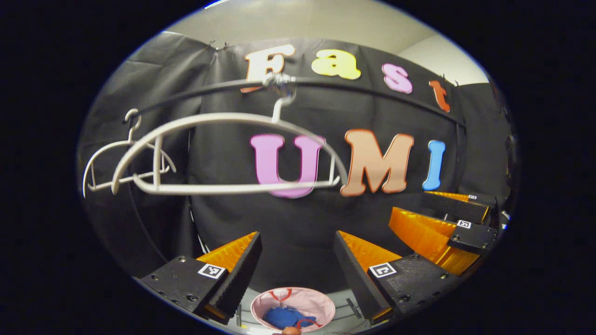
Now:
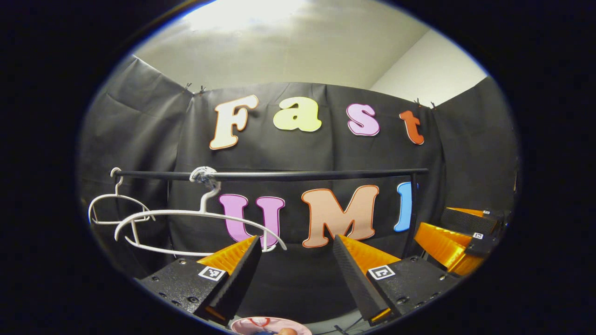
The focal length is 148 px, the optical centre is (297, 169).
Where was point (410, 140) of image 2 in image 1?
[438, 106]
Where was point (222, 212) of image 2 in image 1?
[254, 156]
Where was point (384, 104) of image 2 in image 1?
[414, 71]
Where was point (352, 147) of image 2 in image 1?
[389, 99]
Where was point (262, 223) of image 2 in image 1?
[300, 166]
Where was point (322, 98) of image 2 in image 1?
[358, 54]
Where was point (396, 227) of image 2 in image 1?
[424, 185]
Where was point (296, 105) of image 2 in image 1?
[333, 56]
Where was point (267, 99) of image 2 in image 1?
[301, 50]
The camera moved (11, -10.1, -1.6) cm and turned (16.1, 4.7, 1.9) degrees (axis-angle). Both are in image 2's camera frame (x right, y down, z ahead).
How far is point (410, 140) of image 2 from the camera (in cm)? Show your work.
In image 1: (438, 106)
Lens distortion: too large to triangulate
Depth by eye ≈ 68.1 cm
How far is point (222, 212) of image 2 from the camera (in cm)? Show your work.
In image 1: (254, 156)
Lens distortion: too large to triangulate
Depth by eye ≈ 54.0 cm
